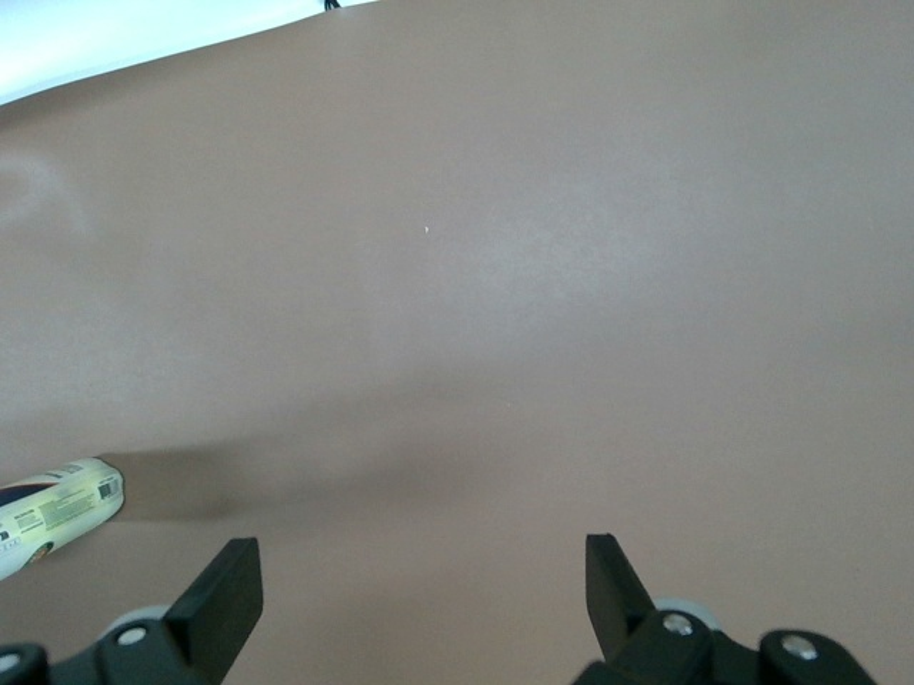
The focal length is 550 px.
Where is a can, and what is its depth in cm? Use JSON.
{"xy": [54, 513], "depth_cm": 49.7}
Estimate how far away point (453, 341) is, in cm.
57.3
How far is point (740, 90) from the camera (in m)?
0.55
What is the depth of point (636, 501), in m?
0.57
